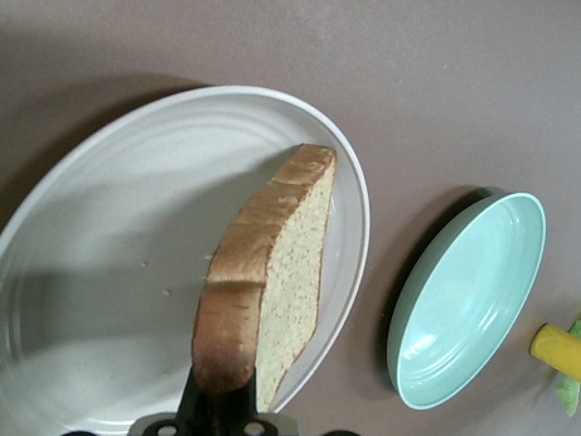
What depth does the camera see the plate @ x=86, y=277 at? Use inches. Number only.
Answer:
7.9
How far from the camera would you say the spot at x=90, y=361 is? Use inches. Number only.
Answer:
8.6
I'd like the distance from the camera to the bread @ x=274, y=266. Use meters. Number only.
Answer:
0.174
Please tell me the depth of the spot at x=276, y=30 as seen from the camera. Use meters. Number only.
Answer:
0.217
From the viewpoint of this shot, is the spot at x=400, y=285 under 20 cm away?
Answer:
No
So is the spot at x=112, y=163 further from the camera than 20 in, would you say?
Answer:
No
